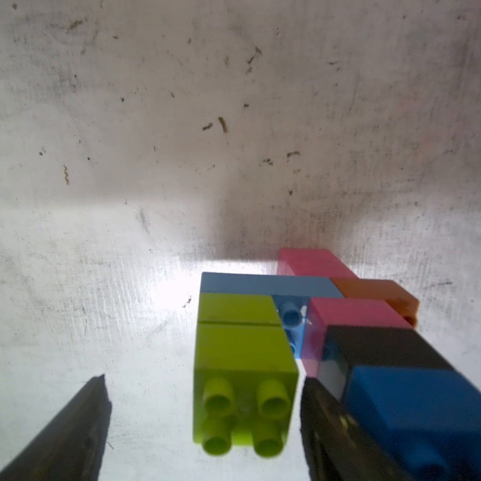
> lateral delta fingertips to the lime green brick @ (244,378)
12 mm right
